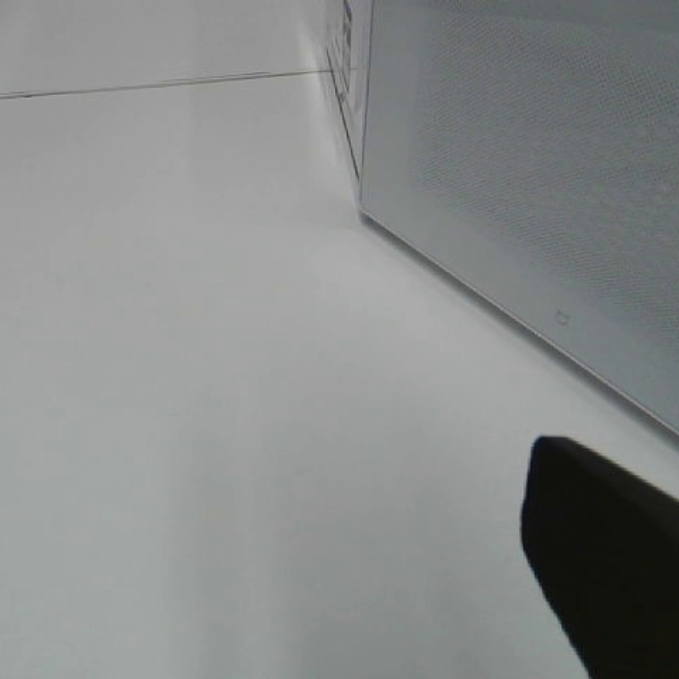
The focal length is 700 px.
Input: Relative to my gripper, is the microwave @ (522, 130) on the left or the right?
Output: Right
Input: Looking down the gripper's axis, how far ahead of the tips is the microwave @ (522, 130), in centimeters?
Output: 26.7 centimeters
